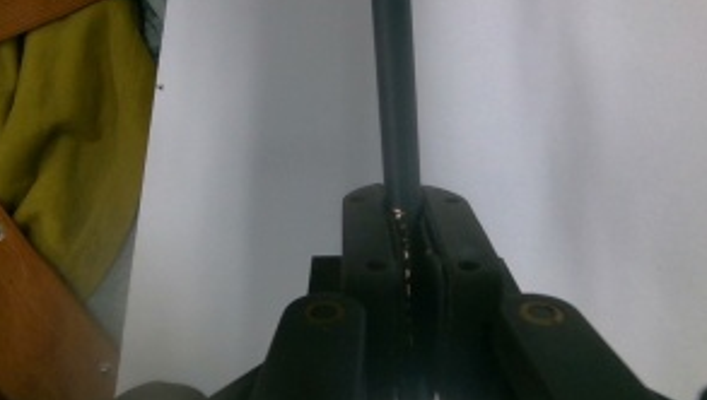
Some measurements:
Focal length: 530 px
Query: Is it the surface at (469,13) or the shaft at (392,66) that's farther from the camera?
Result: the surface at (469,13)
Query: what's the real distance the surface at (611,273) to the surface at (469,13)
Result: about 9.8 centimeters
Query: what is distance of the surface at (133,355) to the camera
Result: about 19.4 centimeters
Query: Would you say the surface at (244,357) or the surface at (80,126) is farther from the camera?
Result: the surface at (80,126)
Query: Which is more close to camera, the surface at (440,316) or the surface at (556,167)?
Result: the surface at (440,316)
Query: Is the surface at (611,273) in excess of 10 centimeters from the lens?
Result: yes
